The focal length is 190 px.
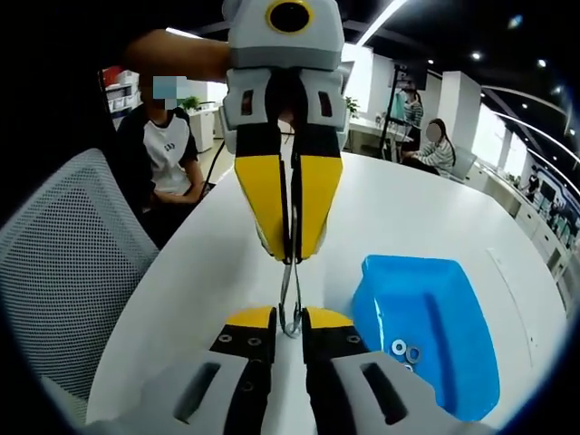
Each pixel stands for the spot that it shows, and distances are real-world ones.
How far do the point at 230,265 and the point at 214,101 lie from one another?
4.86 m

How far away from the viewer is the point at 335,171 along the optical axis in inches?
3.39

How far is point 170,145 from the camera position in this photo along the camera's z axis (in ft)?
2.01

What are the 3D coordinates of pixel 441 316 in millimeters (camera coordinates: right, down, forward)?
(161, 102, 138)

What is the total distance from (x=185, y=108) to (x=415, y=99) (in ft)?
11.53

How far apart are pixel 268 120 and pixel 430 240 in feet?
1.00

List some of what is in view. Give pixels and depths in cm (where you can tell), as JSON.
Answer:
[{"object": "container", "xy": [426, 290], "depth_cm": 16.4}, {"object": "tweezers", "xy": [290, 294]}]

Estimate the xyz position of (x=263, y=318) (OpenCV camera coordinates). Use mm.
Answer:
(-15, 50, 88)

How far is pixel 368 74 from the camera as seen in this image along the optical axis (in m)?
2.91

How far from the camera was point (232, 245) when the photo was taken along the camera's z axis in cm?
22.1

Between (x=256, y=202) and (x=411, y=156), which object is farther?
(x=411, y=156)

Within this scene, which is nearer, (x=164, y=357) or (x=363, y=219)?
(x=164, y=357)

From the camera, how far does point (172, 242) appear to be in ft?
0.69

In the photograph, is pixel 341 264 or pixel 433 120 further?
pixel 433 120

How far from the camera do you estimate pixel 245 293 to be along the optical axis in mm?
170

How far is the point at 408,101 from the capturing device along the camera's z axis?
131.2 centimetres

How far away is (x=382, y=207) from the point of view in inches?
12.93

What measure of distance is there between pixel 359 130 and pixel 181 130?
1773 millimetres
